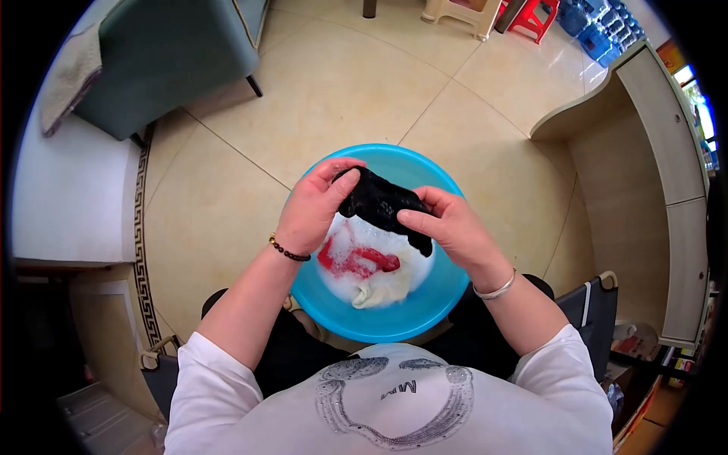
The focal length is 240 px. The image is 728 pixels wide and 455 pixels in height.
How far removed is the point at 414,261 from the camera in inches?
20.36

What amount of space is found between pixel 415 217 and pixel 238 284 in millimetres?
210

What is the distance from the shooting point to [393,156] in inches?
16.44

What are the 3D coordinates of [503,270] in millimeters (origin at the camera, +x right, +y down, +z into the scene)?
(153, 47, 233)

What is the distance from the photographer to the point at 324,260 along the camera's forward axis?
0.498 metres

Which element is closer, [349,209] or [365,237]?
[349,209]

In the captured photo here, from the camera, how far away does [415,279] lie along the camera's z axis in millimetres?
513

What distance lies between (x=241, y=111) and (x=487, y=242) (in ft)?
3.285

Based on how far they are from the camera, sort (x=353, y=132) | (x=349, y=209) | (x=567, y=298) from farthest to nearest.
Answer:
(x=353, y=132), (x=567, y=298), (x=349, y=209)

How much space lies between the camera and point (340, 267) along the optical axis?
49.5cm

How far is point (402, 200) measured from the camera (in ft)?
0.832

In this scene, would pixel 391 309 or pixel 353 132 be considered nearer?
pixel 391 309

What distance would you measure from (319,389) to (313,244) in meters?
0.174

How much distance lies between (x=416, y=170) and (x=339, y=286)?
0.288 metres

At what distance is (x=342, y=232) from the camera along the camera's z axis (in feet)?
1.684

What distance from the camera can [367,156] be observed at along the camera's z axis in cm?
41.9

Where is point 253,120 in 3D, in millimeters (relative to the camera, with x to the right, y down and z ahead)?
(-462, -435, 785)

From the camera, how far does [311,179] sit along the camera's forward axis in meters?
0.256

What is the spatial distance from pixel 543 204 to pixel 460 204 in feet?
2.647

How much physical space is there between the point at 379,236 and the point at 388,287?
0.377ft

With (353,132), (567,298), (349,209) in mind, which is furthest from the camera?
(353,132)

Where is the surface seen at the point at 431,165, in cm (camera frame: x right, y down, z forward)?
(11.7, -12.0, 42.0)
